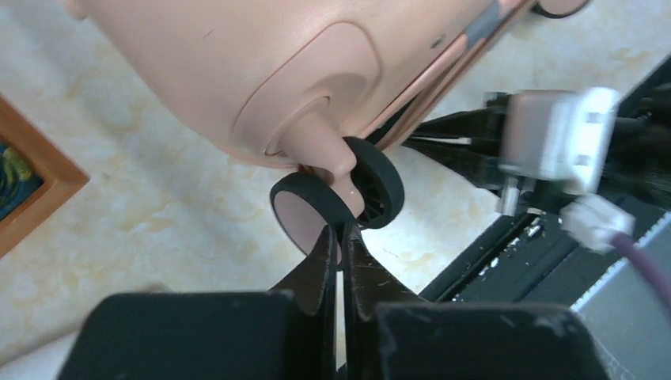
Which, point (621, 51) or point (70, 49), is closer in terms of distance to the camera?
point (70, 49)

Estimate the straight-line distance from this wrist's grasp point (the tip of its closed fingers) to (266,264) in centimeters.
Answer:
23.4

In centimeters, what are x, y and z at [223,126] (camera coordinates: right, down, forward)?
(-4.7, -2.5, 13.5)

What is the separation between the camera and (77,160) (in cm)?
32.5

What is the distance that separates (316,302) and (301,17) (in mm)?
91

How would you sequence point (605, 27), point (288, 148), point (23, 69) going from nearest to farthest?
1. point (288, 148)
2. point (23, 69)
3. point (605, 27)

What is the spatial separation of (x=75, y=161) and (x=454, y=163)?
34.6 centimetres

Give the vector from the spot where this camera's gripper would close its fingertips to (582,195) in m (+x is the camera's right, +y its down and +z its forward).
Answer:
(0.116, -0.017, 0.014)

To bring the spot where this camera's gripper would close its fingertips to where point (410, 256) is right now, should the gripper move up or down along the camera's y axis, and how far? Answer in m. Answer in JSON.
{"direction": "down", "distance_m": 0.056}

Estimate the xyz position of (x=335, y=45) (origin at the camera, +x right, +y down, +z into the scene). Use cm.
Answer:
(-0.2, -5.1, 12.1)

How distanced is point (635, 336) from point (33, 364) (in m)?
0.665

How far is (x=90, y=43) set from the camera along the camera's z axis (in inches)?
12.47

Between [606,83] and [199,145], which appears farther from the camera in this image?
[606,83]

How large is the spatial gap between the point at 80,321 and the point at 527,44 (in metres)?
0.557

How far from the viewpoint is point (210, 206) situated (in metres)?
0.347

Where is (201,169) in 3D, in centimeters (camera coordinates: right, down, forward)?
(-14.0, -2.0, 34.2)

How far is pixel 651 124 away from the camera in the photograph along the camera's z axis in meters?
0.205

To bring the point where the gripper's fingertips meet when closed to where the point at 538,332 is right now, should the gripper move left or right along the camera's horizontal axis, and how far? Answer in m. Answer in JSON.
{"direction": "right", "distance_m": 0.019}

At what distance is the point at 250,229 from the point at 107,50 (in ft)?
0.715

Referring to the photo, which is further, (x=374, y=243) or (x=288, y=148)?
(x=374, y=243)

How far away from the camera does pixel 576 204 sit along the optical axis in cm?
15.9

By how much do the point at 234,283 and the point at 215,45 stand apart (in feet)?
0.955

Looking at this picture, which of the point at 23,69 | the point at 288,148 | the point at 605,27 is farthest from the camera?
the point at 605,27

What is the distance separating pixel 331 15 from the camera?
0.115m

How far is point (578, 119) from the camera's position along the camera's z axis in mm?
152

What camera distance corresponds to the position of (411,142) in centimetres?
28.3

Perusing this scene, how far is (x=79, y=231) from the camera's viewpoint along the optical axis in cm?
33.1
